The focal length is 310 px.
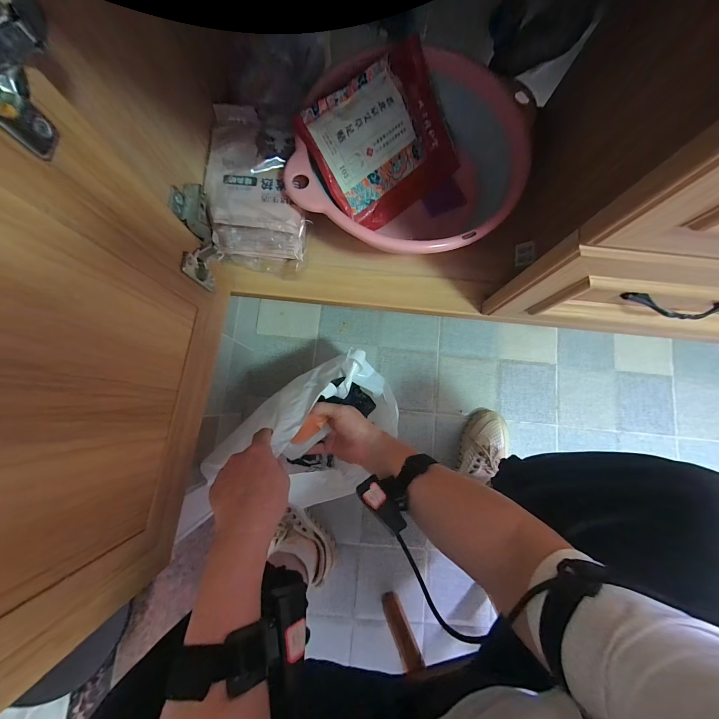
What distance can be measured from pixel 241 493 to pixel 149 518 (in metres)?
0.100

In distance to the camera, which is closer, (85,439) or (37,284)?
(37,284)

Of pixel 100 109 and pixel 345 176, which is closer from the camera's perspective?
pixel 100 109

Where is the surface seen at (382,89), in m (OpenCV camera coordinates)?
(0.028, -0.325, 0.369)

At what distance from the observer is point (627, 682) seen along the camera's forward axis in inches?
7.11

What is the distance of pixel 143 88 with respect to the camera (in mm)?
265

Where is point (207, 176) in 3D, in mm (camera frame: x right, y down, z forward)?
(-182, -219, 365)

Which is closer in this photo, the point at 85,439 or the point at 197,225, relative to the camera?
the point at 85,439

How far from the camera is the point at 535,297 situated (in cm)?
35.6

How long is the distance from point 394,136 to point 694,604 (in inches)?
24.57

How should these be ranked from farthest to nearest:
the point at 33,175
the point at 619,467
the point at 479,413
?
1. the point at 479,413
2. the point at 619,467
3. the point at 33,175

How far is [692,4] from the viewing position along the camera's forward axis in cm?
24.6

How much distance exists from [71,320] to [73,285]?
23 mm

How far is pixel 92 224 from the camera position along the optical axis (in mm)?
197

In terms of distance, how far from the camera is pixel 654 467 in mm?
357

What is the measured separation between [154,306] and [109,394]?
8.2 cm

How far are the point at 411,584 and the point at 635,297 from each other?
2.248 ft

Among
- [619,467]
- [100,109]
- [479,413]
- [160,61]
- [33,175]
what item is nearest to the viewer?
[33,175]

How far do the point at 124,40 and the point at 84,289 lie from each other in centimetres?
20.8

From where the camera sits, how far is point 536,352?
2.509ft

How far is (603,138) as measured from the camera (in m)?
0.322

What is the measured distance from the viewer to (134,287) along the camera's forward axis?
244mm

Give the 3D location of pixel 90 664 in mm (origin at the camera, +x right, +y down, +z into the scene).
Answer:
(-508, 577, 579)
